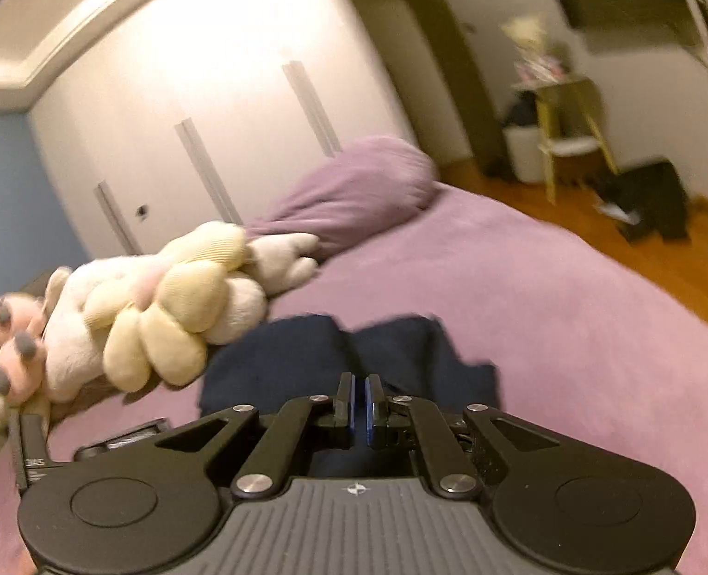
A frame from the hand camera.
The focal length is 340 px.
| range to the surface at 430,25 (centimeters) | 269 |
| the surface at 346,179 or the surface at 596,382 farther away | surface at 346,179 |
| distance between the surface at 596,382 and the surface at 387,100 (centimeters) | 211 |
